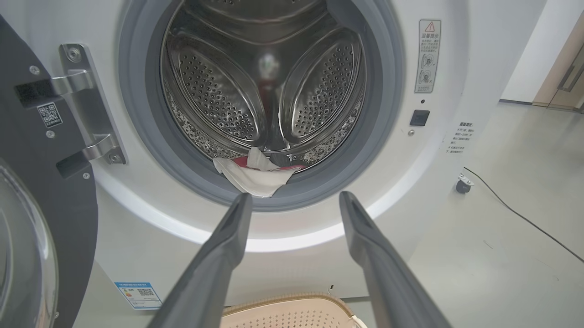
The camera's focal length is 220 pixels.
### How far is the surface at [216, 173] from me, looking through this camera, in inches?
12.9 in

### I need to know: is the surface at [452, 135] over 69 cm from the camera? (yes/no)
no

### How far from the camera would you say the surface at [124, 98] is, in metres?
0.237 m

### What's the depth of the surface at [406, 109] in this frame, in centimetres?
26.9 cm

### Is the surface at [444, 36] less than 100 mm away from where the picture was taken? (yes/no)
no

